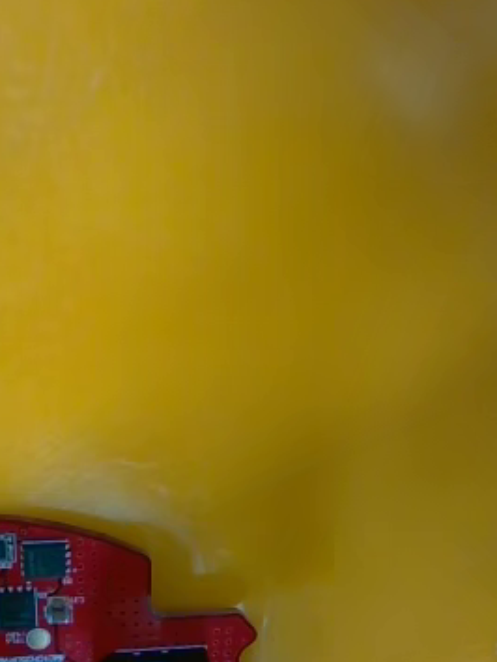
Pixel x=286, y=107 appears at a camera distance of 8.6 centimetres.
Pixel x=165, y=43 appears at a camera distance of 8.0 centimetres.
Pixel x=374, y=253 appears at a camera distance of 9.5 centimetres.
